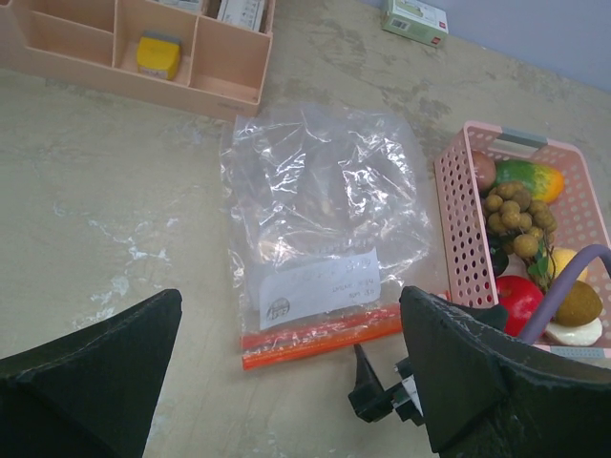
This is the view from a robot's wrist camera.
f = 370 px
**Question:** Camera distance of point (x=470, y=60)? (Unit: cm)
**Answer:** approximately 67.3 centimetres

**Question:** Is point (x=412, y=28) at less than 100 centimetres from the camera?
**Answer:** yes

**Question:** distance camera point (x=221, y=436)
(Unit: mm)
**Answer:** approximately 347 millimetres

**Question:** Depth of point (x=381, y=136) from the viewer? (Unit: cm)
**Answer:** approximately 53.7 centimetres

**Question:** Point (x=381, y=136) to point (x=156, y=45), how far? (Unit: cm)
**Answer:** approximately 31.2 centimetres

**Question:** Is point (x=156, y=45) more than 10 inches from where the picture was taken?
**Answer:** yes

